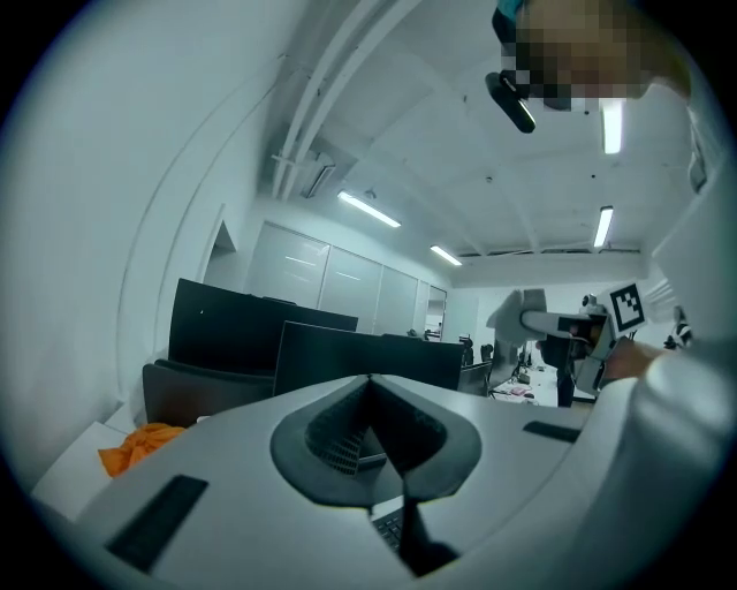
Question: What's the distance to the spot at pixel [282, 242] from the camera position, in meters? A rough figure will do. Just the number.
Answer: 2.53

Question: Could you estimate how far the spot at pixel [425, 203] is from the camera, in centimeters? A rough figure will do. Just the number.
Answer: 285

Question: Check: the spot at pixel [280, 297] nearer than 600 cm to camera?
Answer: Yes.

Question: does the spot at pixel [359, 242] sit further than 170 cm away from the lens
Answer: Yes.

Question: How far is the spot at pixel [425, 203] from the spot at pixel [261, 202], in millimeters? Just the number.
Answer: 2744

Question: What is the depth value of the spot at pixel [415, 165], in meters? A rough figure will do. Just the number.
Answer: 2.36

